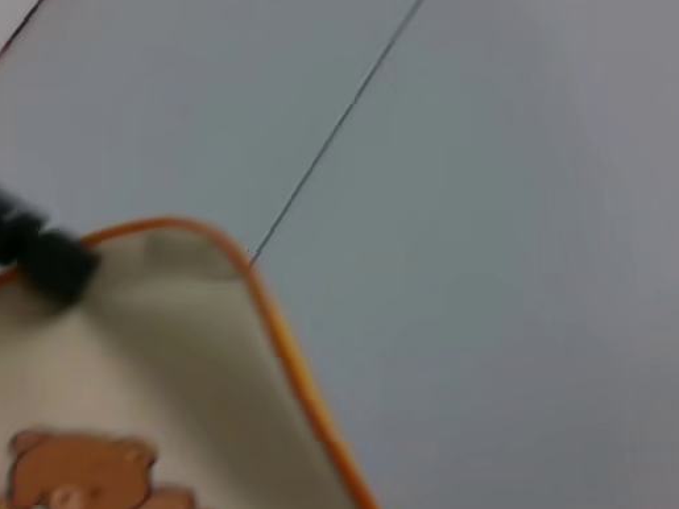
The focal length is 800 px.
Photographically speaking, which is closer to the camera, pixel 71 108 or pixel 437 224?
pixel 437 224

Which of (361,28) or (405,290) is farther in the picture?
(361,28)

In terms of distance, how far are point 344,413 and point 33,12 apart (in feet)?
1.95

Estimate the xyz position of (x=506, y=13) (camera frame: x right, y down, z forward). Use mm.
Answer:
(137, -197, 653)

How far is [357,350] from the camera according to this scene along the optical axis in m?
0.60

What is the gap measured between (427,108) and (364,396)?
0.24 meters

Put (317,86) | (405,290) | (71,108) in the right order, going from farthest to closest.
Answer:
(71,108) > (317,86) > (405,290)

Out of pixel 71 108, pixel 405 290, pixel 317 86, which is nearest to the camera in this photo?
pixel 405 290

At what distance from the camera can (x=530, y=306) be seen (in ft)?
1.84

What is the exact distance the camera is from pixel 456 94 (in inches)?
25.37

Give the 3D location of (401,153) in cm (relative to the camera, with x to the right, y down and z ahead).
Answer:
(5.0, -8.2, 64.5)

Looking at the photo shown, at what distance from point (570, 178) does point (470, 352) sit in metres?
0.15

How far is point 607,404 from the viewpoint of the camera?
20.56 inches

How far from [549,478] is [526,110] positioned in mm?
275

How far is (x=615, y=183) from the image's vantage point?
57.0 cm

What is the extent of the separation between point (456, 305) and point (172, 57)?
15.55 inches

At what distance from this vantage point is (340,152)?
667 mm

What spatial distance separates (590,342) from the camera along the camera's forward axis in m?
0.54

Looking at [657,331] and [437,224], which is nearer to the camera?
[657,331]

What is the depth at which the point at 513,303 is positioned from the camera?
1.860 feet

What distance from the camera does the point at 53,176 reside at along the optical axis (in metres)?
0.80

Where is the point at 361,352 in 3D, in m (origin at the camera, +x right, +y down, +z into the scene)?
(0.017, 0.074, 0.596)

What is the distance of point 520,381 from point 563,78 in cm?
23.8
